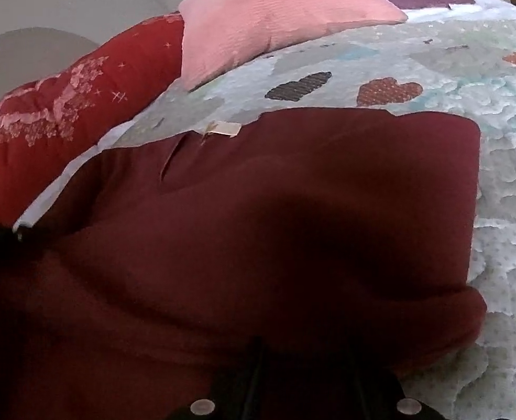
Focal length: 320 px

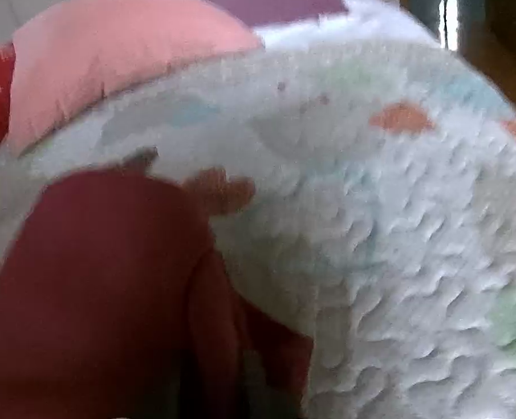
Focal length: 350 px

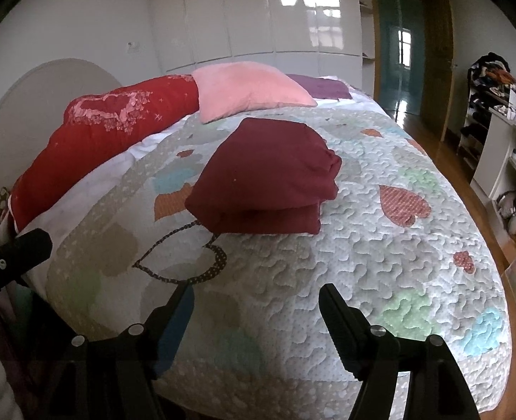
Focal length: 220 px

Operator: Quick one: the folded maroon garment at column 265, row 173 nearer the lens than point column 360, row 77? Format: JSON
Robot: {"answer": true}
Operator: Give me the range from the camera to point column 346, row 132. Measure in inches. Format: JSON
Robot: {"answer_in": 18.9}
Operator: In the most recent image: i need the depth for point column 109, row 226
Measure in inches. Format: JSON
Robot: {"answer_in": 12.2}
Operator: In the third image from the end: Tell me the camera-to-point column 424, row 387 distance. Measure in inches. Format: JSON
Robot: {"answer_in": 3.5}
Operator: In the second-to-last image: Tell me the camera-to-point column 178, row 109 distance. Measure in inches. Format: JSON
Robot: {"answer_in": 15.1}
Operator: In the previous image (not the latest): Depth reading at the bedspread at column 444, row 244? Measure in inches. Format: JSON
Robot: {"answer_in": 7.1}
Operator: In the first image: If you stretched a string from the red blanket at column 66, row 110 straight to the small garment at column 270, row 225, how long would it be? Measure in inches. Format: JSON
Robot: {"answer_in": 22.8}
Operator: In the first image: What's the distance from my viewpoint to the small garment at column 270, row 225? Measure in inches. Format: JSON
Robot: {"answer_in": 5.5}
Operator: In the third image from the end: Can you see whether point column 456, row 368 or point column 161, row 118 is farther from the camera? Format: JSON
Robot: {"answer": "point column 161, row 118"}
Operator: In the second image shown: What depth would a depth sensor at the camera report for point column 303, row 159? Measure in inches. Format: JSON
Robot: {"answer_in": 10.3}
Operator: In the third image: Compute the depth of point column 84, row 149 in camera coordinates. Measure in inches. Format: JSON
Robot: {"answer_in": 17.9}
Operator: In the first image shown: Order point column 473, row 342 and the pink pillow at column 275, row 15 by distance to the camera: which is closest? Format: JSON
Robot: {"answer": "point column 473, row 342"}
